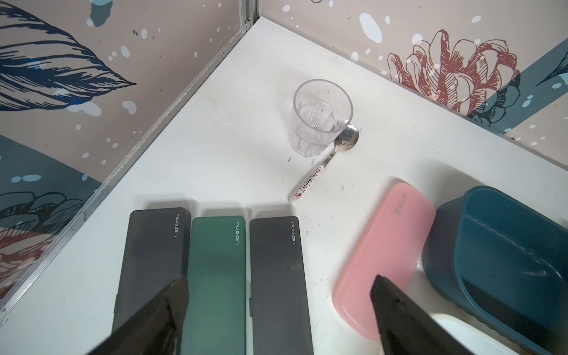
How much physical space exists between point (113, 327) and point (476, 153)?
619mm

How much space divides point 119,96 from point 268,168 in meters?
0.24

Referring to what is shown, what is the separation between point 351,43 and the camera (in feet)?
1.48

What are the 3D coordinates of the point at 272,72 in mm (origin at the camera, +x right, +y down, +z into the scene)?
(-15, -189, 398)

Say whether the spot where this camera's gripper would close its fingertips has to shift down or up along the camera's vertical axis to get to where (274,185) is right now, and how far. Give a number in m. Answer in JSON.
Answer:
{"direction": "up", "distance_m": 0.032}

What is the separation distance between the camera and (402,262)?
28.5cm

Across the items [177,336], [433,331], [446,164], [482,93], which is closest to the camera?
[433,331]

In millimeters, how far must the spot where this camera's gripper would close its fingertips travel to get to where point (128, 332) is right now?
58

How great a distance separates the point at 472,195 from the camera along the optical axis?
0.28 m

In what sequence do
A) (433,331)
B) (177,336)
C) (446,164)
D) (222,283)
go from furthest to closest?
(446,164)
(222,283)
(177,336)
(433,331)

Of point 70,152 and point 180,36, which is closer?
point 70,152

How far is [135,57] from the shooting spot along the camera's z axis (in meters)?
0.29

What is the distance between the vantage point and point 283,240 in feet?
0.88

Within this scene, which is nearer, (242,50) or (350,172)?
(350,172)

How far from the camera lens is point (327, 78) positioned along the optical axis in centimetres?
41.0

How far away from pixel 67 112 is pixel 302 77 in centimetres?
36.2

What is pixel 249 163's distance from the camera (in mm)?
324

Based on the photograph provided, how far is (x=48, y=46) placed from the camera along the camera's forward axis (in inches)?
8.09

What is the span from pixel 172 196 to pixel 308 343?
0.25 meters

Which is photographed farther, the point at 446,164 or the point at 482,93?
the point at 482,93

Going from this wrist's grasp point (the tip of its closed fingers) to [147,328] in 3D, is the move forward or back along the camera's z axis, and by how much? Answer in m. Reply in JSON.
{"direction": "back", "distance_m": 0.029}

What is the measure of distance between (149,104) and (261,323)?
0.36m

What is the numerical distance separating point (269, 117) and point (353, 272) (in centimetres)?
26.7

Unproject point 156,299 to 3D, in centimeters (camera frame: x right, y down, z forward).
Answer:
(-4.7, 4.5, 7.5)

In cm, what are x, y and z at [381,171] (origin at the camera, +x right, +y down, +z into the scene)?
(17.8, -0.4, 35.1)

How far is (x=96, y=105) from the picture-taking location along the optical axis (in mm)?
273

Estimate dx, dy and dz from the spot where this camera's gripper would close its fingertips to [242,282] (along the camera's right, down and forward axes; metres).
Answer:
(-0.047, 0.074, 0.148)
